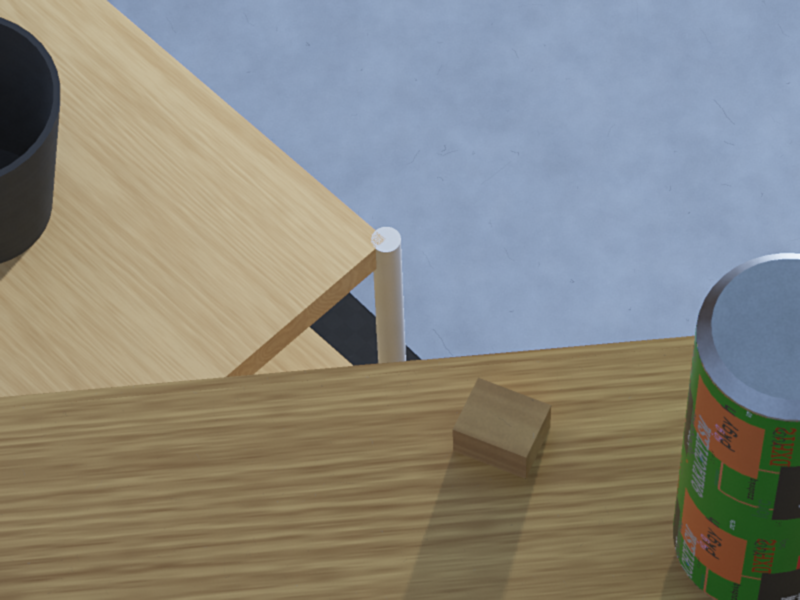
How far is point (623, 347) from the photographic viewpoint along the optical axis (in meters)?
1.04

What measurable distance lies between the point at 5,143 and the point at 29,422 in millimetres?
416

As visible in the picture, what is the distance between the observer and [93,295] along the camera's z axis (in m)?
1.40

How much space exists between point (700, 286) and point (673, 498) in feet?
5.01

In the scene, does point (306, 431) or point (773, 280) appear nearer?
point (773, 280)

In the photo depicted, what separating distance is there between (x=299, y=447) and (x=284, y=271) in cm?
38.3

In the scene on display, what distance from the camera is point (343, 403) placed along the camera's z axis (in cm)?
103.2

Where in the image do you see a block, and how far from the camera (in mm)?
(501,428), 1010 mm

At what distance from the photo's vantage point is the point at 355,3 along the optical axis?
2674 mm

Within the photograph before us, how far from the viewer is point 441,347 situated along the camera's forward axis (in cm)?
250.8

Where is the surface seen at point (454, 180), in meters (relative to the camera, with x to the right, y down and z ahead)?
(0.044, -0.096, 2.585)

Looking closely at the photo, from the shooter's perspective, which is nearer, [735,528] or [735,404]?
[735,404]

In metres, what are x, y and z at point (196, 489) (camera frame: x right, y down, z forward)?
(-0.064, 0.060, 1.018)

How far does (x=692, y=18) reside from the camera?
2659 mm

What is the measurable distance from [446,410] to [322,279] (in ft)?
1.23

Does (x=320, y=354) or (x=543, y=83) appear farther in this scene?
(x=543, y=83)

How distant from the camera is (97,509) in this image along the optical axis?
101.5 centimetres

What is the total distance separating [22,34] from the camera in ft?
4.48
